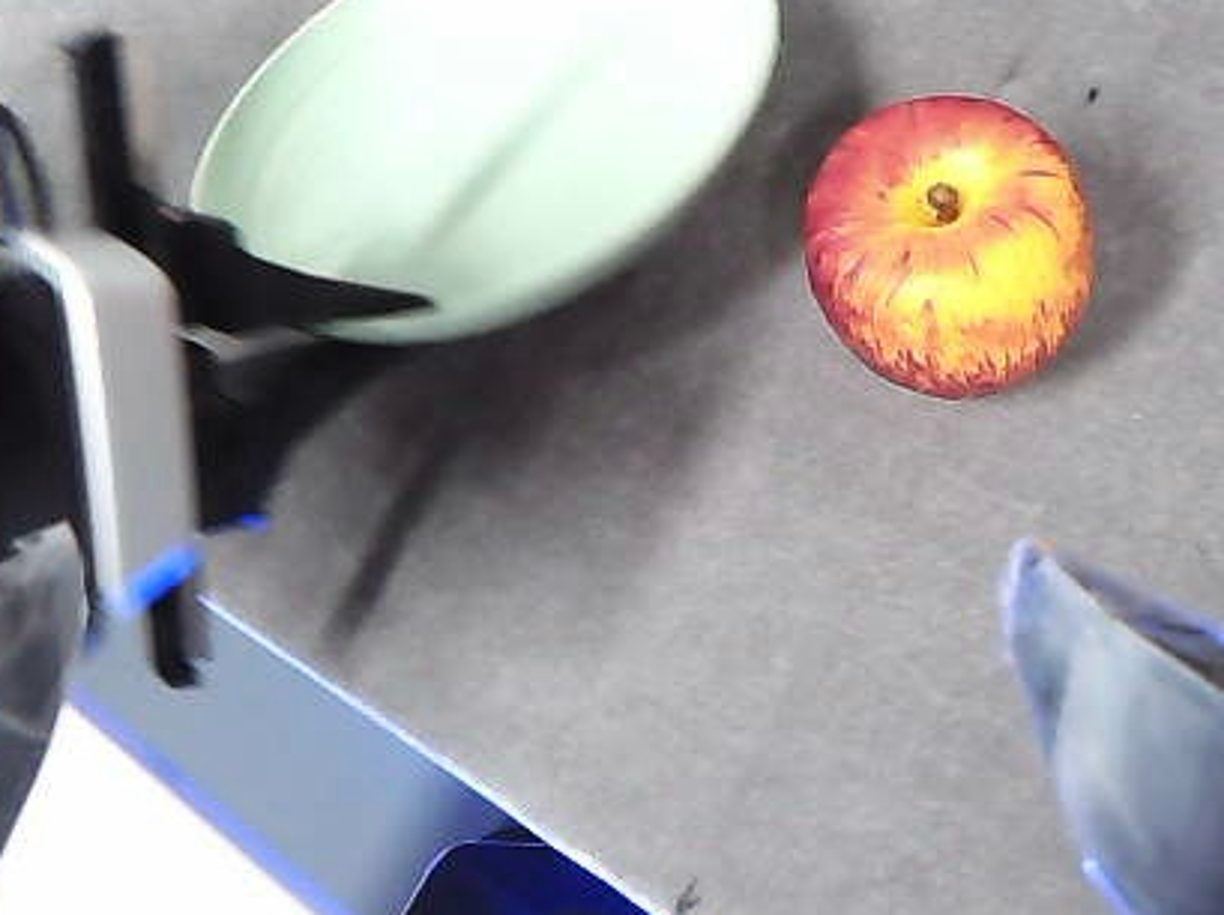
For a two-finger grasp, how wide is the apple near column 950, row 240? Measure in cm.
7 cm

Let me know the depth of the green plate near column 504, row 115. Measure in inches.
18 in

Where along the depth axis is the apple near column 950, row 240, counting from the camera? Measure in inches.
13 in

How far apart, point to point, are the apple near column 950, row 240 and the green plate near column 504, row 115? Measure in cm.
18 cm

